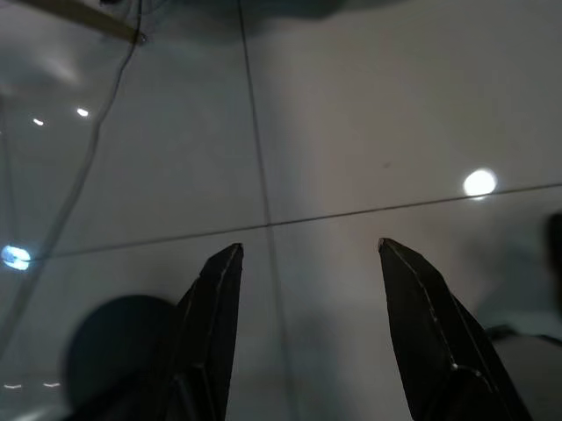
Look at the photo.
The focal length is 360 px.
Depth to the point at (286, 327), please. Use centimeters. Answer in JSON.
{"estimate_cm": 54.6}
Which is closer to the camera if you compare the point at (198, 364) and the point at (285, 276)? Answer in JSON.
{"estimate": "point at (198, 364)"}
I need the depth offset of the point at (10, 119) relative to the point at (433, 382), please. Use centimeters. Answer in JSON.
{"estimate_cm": 76.8}
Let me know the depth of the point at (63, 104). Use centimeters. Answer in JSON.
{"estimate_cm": 80.8}
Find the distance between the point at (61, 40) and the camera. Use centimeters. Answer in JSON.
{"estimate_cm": 81.8}
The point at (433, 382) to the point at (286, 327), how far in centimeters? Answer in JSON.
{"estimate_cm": 49.6}
